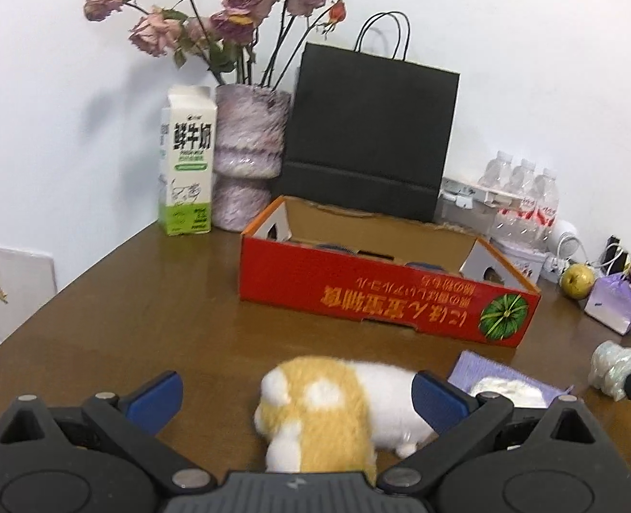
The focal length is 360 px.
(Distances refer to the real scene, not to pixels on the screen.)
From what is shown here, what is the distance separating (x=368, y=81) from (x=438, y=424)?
514 millimetres

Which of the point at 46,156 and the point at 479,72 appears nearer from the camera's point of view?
the point at 479,72

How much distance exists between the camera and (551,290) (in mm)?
579

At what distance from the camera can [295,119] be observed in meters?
0.52

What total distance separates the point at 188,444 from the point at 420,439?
5.62 inches

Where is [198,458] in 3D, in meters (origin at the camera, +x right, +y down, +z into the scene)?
(-0.068, 0.116, 0.177)

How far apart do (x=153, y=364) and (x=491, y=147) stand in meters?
0.68

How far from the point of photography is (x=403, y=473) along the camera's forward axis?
0.06 m

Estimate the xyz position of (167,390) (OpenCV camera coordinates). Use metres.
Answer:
(-0.053, 0.047, 0.114)

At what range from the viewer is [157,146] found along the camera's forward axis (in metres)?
0.63

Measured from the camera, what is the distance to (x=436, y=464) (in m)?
0.06

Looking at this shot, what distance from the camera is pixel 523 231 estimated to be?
63.3cm

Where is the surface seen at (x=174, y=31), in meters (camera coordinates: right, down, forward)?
(-0.181, -0.306, 0.386)

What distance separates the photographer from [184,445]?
18.2 centimetres

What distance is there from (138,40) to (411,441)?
52.2cm

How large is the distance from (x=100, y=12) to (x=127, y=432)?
598mm

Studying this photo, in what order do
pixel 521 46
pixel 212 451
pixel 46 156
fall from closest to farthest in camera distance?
pixel 212 451 → pixel 521 46 → pixel 46 156

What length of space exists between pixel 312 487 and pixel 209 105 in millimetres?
533

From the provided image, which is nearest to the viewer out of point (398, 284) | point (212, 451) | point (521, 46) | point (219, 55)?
point (212, 451)

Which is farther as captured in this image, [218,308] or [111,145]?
[111,145]

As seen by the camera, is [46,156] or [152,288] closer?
[152,288]

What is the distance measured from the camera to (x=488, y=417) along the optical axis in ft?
0.26

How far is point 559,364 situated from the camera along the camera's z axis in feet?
1.09
